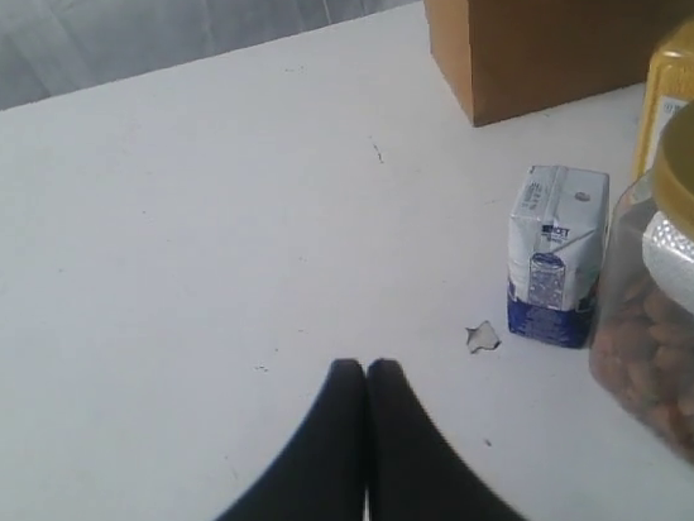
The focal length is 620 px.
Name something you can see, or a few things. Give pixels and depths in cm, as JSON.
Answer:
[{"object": "brown paper bag", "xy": [549, 33], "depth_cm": 45.5}, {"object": "small white-blue carton", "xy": [558, 258], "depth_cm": 31.9}, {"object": "small torn scrap", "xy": [482, 335], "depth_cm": 38.5}, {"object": "white bench", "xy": [183, 216], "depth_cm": 51.7}]

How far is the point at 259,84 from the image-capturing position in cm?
65.1

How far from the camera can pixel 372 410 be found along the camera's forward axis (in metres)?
0.10

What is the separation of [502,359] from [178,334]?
214mm

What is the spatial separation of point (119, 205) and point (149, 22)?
32.7 cm

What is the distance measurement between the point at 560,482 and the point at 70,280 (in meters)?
0.37

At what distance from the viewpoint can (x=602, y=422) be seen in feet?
1.10

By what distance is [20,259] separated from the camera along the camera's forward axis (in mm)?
514

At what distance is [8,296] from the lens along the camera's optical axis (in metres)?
0.48

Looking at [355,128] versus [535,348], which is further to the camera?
[355,128]

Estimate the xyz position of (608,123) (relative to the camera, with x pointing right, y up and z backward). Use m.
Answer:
(0.213, 0.112, -0.504)

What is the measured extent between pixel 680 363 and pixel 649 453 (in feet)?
0.21

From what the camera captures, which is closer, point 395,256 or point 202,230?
point 395,256

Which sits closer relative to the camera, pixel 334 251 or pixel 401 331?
pixel 401 331

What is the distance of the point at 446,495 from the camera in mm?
74

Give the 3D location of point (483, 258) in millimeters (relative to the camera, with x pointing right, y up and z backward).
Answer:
(94, 1, -429)

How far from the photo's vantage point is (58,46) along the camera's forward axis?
0.76 metres

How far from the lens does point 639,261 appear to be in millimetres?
270
